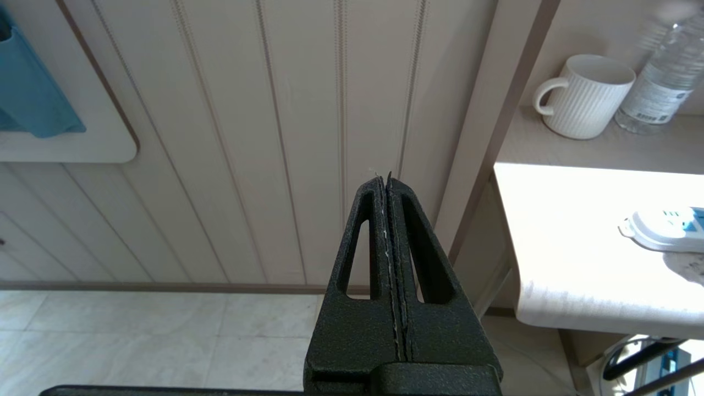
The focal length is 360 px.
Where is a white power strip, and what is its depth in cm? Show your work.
Pixel: (666, 230)
Edge pixels: (661, 209), (661, 251)
Apparent size = 251 − 209 = 42 px
True size ≈ 4.9 cm
Depth = focal length × true size ÷ apparent size = 360 × 4.9 ÷ 42 = 42.0 cm
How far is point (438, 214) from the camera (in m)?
0.839
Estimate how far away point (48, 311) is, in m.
1.126
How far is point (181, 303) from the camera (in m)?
1.116
